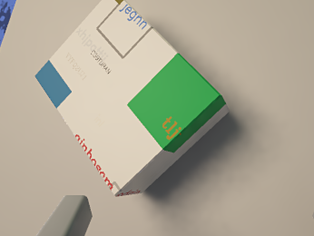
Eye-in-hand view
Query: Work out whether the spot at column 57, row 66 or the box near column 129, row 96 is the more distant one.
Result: spot at column 57, row 66
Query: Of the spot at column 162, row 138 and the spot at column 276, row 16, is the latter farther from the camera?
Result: Yes
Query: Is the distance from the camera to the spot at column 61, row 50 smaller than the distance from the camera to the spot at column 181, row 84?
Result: No
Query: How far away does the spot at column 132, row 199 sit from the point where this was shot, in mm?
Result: 149
